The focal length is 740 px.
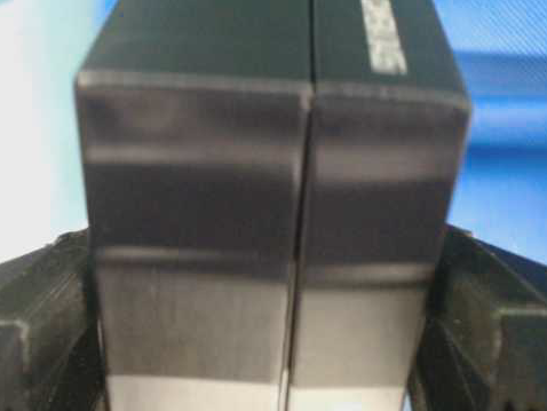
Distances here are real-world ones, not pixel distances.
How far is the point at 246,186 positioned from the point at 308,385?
0.140 ft

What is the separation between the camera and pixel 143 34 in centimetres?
10.2

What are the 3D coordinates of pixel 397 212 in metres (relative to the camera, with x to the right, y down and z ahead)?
(0.018, 0.001, 0.105)

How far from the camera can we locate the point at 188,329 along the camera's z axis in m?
0.12

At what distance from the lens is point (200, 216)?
0.347ft

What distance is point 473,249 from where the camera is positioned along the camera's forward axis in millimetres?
117

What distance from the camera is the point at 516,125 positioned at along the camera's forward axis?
0.814 feet

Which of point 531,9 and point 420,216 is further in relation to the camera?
point 531,9

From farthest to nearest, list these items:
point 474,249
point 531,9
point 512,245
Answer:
1. point 512,245
2. point 531,9
3. point 474,249

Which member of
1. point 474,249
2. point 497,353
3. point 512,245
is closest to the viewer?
point 497,353

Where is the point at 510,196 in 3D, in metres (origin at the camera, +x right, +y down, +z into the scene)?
(0.083, -0.003, 0.261)

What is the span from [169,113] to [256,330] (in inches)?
1.62

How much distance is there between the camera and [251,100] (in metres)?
0.10

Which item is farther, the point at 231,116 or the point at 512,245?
the point at 512,245

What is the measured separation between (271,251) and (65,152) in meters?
0.14

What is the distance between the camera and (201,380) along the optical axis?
0.13 m

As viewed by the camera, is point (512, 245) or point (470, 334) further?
point (512, 245)

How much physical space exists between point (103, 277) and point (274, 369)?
0.03m

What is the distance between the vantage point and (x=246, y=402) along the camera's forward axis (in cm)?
13.0

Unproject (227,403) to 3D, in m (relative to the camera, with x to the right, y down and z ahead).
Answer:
(-0.008, 0.034, 0.130)

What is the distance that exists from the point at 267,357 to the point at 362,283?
0.02m

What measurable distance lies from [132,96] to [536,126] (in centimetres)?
18.6

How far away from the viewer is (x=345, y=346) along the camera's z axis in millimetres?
122
